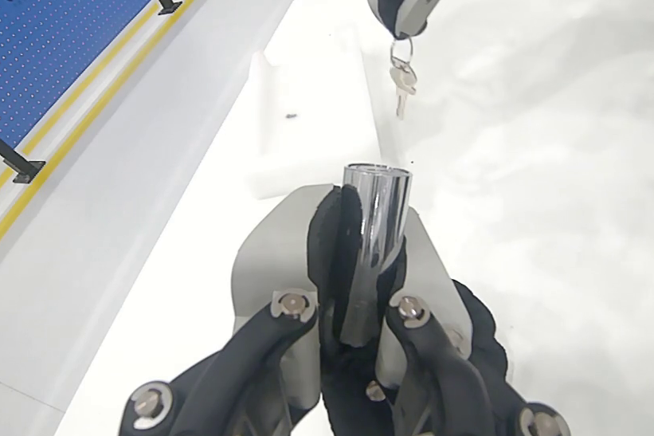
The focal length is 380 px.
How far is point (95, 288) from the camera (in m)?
1.303
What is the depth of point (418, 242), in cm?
11.4
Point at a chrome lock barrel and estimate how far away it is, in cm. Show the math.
Position in the image: (379, 221)
Edge pixels: (374, 334), (377, 164)
Span in the image = sqrt((377 - 374)^2 + (334 - 164)^2) = 170 px
Real span: about 4.9 cm
Depth = focal length * real span / span in the image = 380 * 4.9 / 170 = 11.0 cm
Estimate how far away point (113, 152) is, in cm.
177.5
